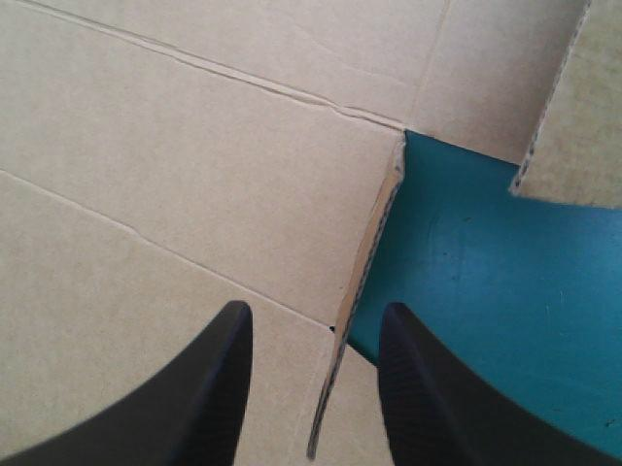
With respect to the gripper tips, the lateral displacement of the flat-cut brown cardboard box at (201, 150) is 2.3 in to the left.
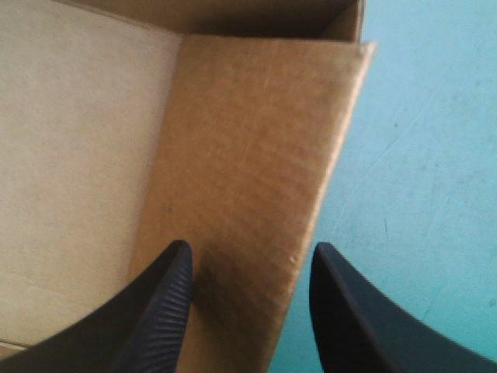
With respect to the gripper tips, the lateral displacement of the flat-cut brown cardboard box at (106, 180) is 2.8 in to the left.
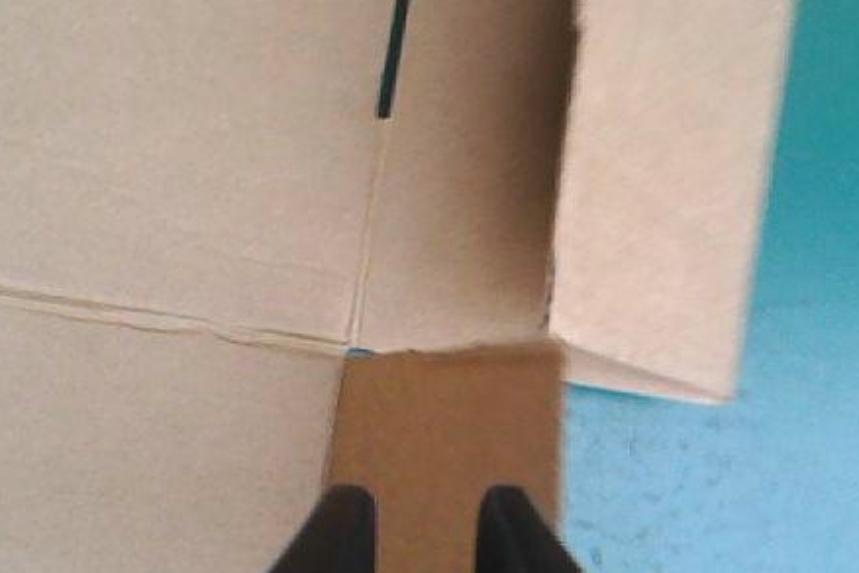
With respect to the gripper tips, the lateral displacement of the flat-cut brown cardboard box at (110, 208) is 3.2 in to the left.
